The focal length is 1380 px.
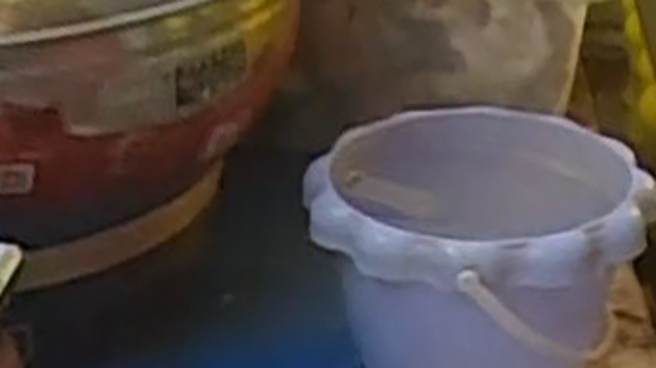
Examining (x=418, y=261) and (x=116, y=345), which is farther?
(x=116, y=345)

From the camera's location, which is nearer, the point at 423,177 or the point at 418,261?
the point at 418,261

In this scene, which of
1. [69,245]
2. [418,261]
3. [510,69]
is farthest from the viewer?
[510,69]

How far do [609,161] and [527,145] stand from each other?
0.139 feet

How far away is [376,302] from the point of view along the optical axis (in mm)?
600

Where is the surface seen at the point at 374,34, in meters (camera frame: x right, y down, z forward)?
(0.030, -0.095, 0.879)

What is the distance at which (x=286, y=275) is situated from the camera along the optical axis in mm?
747

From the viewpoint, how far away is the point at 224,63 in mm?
603

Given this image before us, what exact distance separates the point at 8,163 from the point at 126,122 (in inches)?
2.01

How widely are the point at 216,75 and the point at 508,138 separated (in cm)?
16.3

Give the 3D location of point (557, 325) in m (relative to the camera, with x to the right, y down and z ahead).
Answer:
(0.098, 0.061, 0.586)

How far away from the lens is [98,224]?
0.63 meters

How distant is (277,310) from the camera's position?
72.0 centimetres

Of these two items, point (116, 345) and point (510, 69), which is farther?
point (510, 69)

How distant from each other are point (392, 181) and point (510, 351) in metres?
0.12

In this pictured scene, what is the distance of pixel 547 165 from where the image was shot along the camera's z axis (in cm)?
69.2

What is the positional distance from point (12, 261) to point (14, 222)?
0.07 m

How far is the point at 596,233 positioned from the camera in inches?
22.84

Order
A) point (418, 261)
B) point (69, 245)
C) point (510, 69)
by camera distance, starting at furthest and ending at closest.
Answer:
point (510, 69) → point (69, 245) → point (418, 261)

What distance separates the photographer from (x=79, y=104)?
0.57m

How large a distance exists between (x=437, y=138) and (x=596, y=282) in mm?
132

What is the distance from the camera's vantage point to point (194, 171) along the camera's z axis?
64.7cm

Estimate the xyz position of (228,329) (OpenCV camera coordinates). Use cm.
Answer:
(-5.1, 7.4, 71.3)
